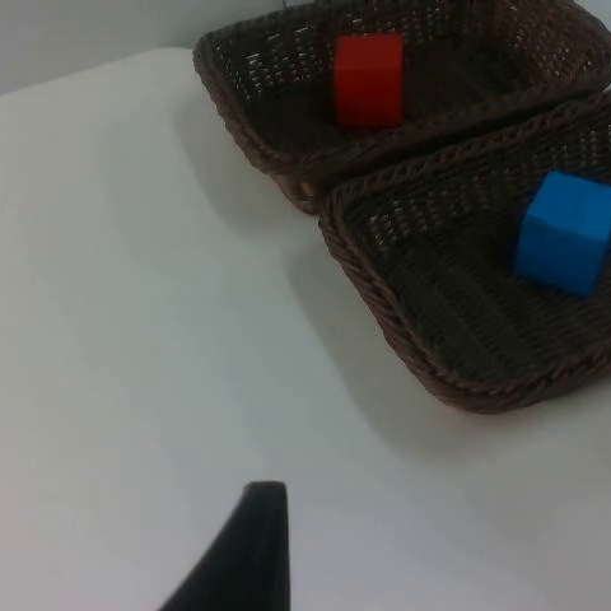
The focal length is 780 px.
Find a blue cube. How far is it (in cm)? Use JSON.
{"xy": [569, 233], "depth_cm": 46.6}
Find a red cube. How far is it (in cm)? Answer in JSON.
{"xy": [371, 80], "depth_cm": 57.8}
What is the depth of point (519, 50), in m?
0.652
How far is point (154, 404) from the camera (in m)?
0.480
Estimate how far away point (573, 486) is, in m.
0.427
